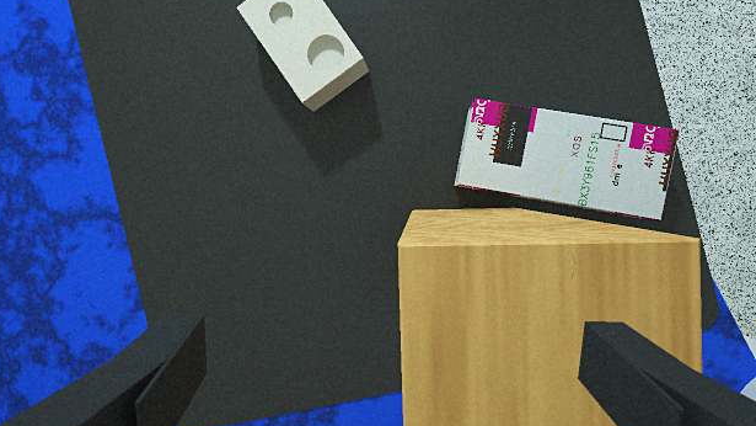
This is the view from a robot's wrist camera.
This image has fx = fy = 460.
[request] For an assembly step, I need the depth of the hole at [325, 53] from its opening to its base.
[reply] 7 mm
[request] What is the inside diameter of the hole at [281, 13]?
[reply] 18 mm
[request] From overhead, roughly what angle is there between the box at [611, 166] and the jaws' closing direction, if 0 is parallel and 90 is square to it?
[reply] 9°
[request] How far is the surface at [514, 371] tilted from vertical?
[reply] 90°
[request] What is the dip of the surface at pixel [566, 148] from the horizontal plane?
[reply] 0°
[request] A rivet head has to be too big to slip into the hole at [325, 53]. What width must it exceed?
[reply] 28 mm
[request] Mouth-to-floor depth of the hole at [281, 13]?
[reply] 6 mm
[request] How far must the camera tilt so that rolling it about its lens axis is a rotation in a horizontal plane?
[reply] 6°
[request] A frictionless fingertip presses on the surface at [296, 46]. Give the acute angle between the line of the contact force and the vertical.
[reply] 0°
